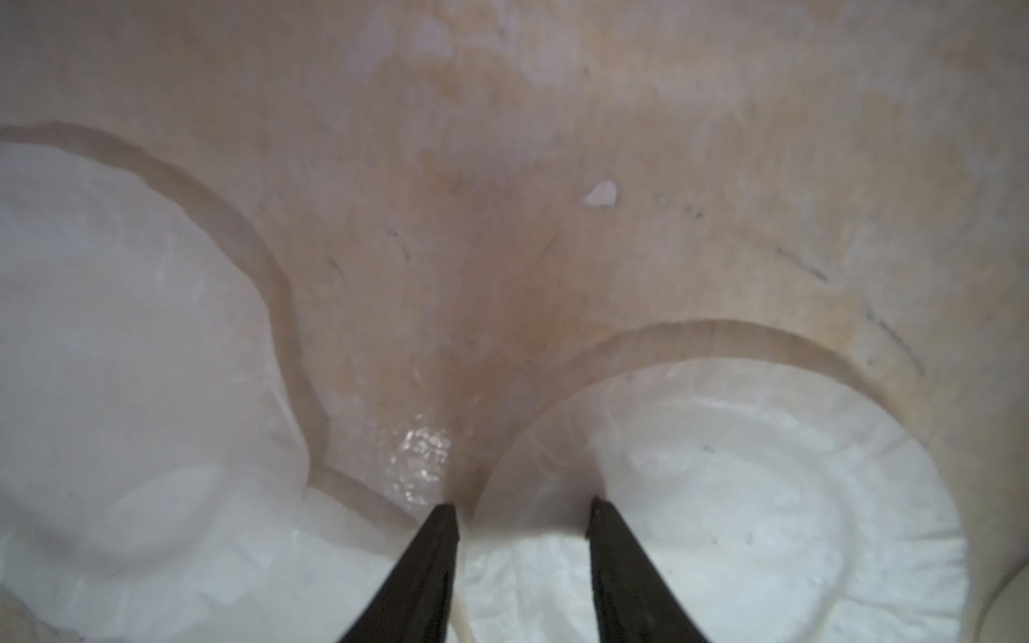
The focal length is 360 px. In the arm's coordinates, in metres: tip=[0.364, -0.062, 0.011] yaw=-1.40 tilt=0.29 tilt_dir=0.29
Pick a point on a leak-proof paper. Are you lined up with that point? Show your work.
Leak-proof paper: pixel (751, 502)
Going straight down, the gripper lands at: (520, 522)
Gap right in the image ≈ 0.058 m
Gap up in the image ≈ 0.007 m
Image right, in the arm's axes = (cos(yaw), sin(yaw)) = (cos(-1.40), sin(-1.40)) = (0.170, -0.985)
Image up, in the arm's axes = (-sin(yaw), cos(yaw)) = (0.985, 0.170)
Move = gap right · image right + gap up · image up = 0.058 · (0.170, -0.985) + 0.007 · (0.985, 0.170) = (0.017, -0.056) m
New position = tip + move = (0.364, -0.062) + (0.017, -0.056) = (0.381, -0.118) m
Length of the move = √(0.017² + (-0.056)²) = 0.059 m
Lined up (within 0.02 m)? 0.059 ≥ 0.02, so no
